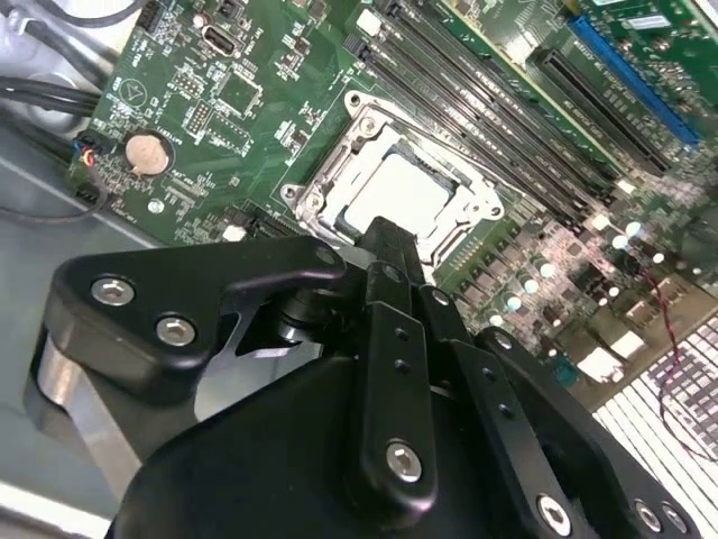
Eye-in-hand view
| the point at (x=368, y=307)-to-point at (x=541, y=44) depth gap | 10.6 cm. |
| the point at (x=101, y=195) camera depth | 21.4 cm. |
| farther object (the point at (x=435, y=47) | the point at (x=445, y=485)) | The point at (x=435, y=47). |
